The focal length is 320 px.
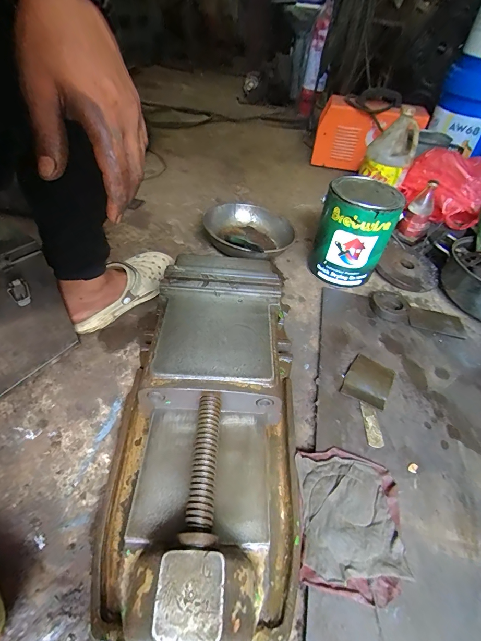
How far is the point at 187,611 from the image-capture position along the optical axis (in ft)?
0.815

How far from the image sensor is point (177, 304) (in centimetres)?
49.6

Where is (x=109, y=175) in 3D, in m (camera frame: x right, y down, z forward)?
(-0.098, -0.109, 0.239)

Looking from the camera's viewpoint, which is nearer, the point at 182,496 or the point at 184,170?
the point at 182,496

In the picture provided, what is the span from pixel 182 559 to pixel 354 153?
152.5 centimetres

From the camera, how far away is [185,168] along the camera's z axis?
1.223 metres

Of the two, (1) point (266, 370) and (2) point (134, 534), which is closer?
(2) point (134, 534)

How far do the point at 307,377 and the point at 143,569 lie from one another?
0.385m

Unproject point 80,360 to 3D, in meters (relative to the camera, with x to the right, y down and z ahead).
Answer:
(-0.287, 0.073, 0.569)

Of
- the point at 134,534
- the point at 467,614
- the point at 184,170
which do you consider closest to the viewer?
the point at 134,534

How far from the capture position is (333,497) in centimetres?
41.8

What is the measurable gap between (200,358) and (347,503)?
269 mm

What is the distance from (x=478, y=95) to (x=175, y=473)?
1.540 m

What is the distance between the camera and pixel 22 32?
0.202 meters

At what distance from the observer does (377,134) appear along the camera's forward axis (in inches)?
52.10

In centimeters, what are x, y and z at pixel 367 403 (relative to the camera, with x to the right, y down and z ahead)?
(21.1, 13.9, 53.0)

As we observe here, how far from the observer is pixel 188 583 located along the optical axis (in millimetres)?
260

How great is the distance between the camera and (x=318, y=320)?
27.22 inches

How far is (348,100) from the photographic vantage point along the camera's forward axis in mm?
1390

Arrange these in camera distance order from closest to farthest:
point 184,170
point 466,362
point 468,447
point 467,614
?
point 467,614 → point 468,447 → point 466,362 → point 184,170

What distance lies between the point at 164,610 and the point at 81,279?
1.476ft

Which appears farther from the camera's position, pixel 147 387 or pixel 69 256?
pixel 69 256

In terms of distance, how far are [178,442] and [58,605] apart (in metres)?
0.203
